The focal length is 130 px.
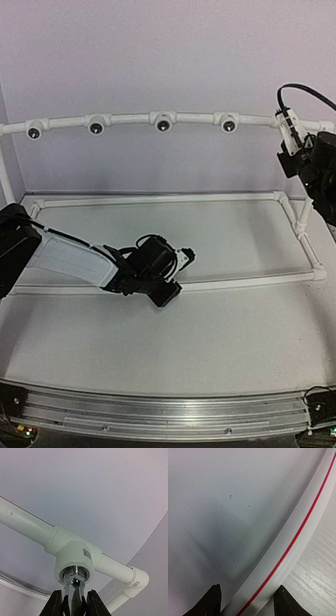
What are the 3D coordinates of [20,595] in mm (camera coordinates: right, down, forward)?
(-246, 250, 411)

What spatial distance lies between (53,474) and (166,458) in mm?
401

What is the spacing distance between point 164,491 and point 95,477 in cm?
26.1

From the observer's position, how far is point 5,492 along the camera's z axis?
0.334 m

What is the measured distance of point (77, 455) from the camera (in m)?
0.321

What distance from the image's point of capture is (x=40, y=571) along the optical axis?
46.2 centimetres

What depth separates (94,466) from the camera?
338 mm

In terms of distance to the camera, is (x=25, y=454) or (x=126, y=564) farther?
(x=126, y=564)

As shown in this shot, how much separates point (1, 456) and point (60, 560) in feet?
1.292

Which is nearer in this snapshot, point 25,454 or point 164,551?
point 25,454

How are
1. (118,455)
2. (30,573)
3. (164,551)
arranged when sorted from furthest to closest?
(30,573), (164,551), (118,455)

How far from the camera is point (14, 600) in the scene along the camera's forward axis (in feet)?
1.225

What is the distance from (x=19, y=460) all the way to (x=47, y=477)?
0.107 m

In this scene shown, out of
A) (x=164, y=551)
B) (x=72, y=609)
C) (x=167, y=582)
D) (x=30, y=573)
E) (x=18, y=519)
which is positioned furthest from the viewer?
(x=30, y=573)

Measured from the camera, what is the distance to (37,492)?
13.75 inches

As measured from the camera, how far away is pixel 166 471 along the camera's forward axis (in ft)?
1.160

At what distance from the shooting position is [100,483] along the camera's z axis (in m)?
0.359

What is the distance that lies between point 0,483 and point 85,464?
0.892ft

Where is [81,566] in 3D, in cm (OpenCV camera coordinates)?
(-0.2, 3.1, 11.0)

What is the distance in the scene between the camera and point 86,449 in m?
0.316

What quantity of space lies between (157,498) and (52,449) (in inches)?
15.01

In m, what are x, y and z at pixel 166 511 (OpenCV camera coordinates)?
(0.319, -0.077, 0.414)

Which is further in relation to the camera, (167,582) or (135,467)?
(135,467)
